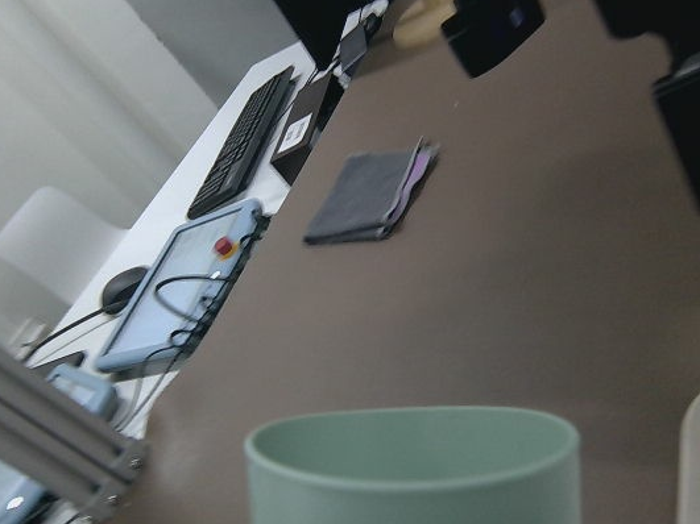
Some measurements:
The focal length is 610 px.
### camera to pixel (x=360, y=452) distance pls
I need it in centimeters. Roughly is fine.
Roughly 18 centimeters.

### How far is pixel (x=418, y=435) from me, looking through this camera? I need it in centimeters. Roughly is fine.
The camera is 18 centimeters from pixel (x=418, y=435).

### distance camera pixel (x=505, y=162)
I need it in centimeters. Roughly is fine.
Roughly 59 centimeters from the viewpoint.

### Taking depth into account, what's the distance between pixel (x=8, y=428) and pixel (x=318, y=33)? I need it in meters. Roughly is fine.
Close to 0.81 meters.

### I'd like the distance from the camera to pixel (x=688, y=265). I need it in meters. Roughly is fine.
0.39 meters.

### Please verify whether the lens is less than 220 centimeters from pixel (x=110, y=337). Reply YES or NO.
YES.

